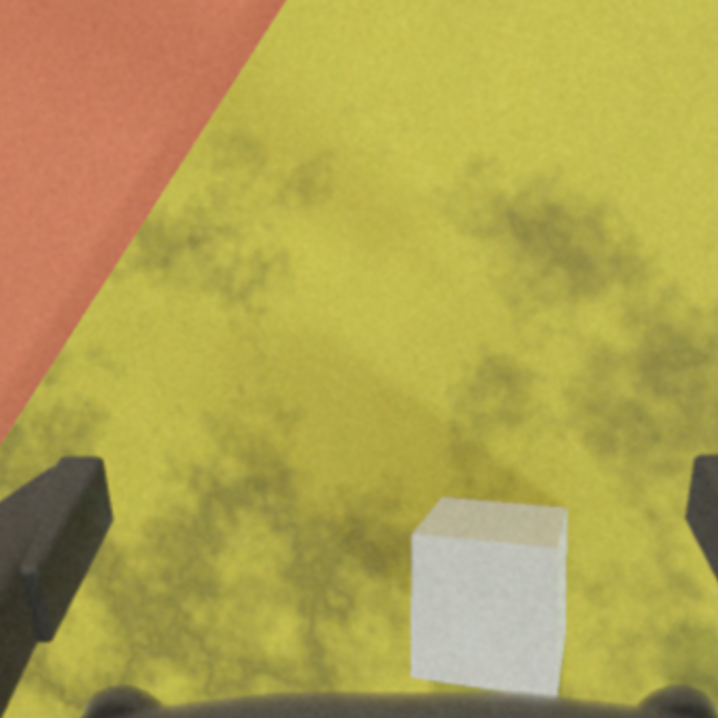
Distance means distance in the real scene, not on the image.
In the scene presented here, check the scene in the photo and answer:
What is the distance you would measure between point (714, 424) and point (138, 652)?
0.114 m

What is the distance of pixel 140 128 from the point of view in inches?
6.12

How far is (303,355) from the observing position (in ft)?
0.478

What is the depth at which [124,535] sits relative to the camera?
0.161 m

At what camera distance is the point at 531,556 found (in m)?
0.115

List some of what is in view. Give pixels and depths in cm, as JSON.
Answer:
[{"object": "block", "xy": [489, 595], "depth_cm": 11.7}]

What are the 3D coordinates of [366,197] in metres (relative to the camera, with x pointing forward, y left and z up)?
(0.139, -0.001, 0.029)

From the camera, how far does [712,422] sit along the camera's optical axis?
0.411 ft

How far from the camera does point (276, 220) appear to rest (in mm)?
145

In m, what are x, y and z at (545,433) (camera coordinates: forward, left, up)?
(0.134, -0.031, -0.012)

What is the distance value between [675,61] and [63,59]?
118mm

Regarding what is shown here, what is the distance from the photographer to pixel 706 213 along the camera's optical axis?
122 millimetres

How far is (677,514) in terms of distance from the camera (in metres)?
0.128
